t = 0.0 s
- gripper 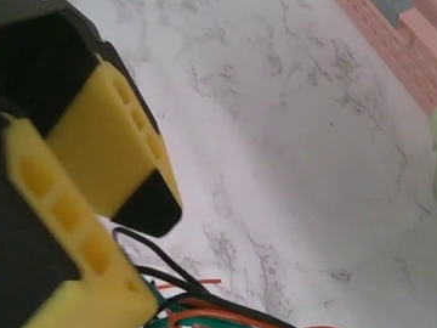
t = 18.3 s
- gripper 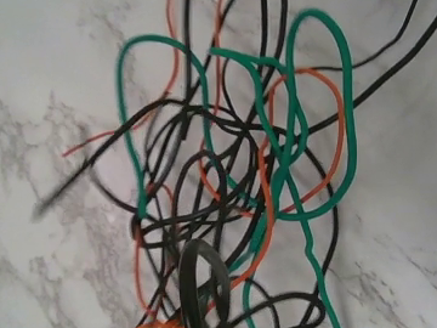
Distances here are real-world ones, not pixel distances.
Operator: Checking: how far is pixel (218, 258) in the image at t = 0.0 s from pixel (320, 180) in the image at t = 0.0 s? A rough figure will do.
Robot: ~9 cm
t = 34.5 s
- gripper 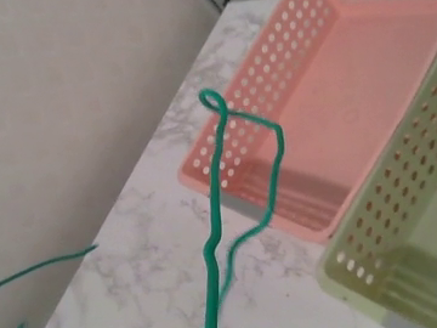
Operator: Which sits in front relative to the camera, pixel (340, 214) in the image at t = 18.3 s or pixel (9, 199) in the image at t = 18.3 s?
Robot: Pixel (340, 214) in the image at t = 18.3 s
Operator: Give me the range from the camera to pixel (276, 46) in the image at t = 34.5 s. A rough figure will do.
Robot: ~55 cm
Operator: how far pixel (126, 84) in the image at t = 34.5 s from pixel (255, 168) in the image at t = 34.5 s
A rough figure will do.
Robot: ~32 cm
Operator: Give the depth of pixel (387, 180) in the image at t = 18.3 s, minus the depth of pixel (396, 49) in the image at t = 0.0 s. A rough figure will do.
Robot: -14 cm
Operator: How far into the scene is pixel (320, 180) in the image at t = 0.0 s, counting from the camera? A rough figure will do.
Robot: ~34 cm
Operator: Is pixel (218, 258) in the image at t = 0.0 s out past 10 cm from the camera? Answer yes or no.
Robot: Yes
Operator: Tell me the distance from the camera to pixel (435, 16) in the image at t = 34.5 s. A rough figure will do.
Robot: ~50 cm
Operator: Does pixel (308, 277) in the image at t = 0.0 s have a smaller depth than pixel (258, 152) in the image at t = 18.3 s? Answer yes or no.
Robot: No
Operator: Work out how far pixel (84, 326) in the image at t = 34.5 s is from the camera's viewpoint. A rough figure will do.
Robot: ~62 cm
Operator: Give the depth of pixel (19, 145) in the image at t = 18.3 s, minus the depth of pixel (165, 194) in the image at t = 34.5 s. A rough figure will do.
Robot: -35 cm
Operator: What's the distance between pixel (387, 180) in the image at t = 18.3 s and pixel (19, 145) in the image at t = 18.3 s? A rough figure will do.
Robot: ~22 cm
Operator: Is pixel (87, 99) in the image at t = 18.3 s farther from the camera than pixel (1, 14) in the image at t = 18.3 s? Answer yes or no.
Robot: No
